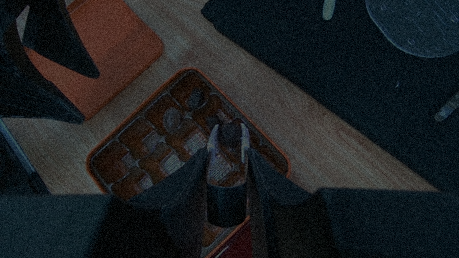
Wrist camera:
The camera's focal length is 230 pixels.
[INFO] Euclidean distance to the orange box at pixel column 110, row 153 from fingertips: 20.2cm
